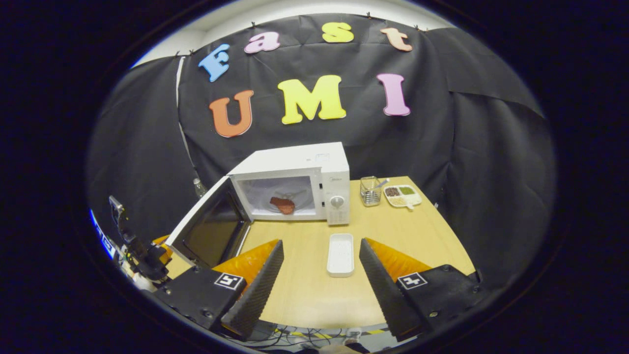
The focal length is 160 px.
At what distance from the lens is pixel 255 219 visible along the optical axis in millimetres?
630

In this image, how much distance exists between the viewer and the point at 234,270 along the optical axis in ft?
0.268

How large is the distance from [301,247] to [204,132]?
0.994 meters

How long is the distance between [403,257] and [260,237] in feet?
1.802

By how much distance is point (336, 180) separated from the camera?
1.484ft

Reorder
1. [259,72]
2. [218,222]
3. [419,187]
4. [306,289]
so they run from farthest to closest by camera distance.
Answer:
1. [419,187]
2. [259,72]
3. [218,222]
4. [306,289]

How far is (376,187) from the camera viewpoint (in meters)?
0.615

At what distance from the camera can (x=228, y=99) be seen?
73.3 cm

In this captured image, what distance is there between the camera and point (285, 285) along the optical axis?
345 mm

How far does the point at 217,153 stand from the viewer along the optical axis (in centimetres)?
87.4

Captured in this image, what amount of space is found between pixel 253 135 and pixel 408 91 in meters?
0.992

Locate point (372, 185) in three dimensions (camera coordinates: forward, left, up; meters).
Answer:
(0.650, -0.233, -0.020)

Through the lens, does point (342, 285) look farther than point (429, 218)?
No

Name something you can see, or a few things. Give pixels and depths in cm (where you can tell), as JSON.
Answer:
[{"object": "pale wooden bench", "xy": [304, 290], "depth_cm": 33.0}, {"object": "clear square glass holder", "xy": [370, 191]}, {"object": "white divided dish", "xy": [402, 195], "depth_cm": 64.8}]

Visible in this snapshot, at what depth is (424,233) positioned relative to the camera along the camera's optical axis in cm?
43.6

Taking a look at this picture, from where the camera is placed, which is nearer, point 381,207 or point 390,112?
point 381,207

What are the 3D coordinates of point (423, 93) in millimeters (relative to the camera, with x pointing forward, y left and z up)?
(642, -640, 603)

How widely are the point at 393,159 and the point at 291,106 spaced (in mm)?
707
